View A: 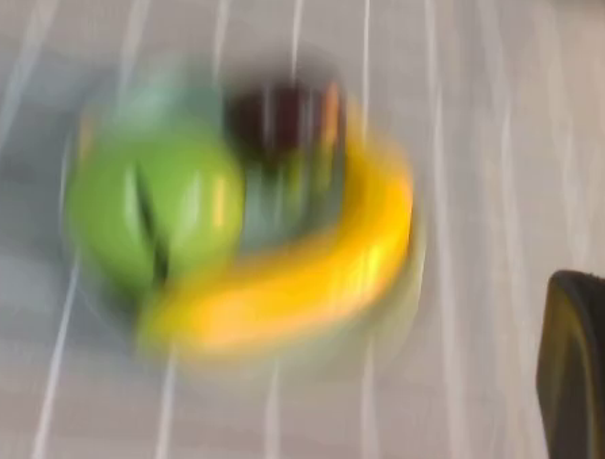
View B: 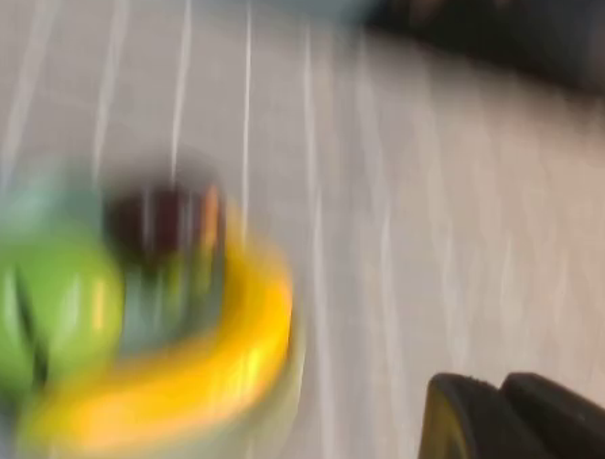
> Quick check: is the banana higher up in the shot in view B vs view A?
no
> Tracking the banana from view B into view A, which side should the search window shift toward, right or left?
right
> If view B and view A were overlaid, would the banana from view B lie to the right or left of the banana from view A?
left
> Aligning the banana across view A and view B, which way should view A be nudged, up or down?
down
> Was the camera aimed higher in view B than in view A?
yes
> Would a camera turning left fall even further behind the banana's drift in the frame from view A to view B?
no
